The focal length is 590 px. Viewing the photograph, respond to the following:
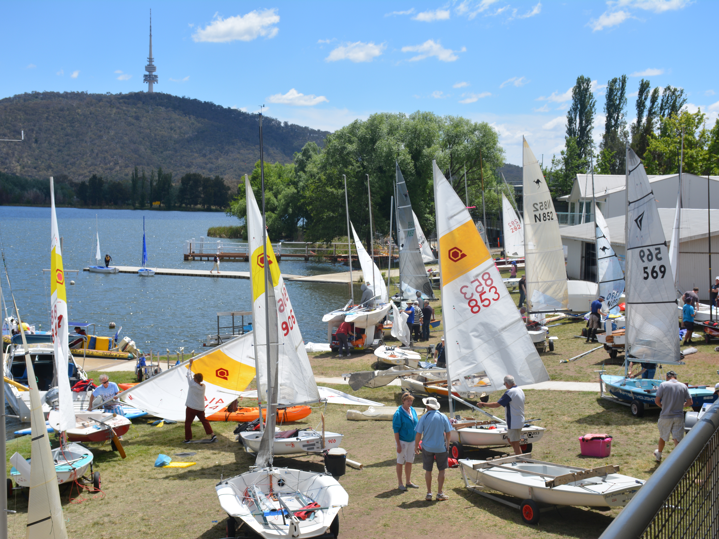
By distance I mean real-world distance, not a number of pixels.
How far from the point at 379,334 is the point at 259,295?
570 inches

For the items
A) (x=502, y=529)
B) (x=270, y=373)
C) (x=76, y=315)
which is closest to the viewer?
(x=502, y=529)

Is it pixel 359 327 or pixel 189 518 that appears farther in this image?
pixel 359 327

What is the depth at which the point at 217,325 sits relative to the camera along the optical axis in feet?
101

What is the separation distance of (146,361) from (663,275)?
17.6 meters

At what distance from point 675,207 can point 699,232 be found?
526 inches

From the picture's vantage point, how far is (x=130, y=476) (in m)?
11.7

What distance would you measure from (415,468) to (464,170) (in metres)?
48.5

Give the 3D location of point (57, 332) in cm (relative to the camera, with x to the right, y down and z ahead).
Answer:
(-635, 133, 1243)

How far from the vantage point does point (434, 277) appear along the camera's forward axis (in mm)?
42842

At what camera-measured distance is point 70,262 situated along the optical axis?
6340 centimetres

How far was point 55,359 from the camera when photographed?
12.1 meters

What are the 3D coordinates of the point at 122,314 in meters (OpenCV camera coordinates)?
(-14.64, 2.80, 36.45)

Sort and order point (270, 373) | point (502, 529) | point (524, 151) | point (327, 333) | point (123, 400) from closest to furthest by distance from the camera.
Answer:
point (502, 529), point (270, 373), point (123, 400), point (524, 151), point (327, 333)

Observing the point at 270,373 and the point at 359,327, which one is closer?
the point at 270,373

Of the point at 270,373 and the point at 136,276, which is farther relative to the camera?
the point at 136,276

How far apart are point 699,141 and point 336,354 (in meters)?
46.0

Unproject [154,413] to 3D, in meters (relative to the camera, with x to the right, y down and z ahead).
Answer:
(-5.06, 3.55, 14.57)

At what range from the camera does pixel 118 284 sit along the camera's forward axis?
49.4m

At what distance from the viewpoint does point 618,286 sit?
24308 millimetres

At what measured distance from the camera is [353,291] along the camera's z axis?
44.5 meters

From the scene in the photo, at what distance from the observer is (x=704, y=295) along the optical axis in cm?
2663

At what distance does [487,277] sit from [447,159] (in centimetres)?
4422
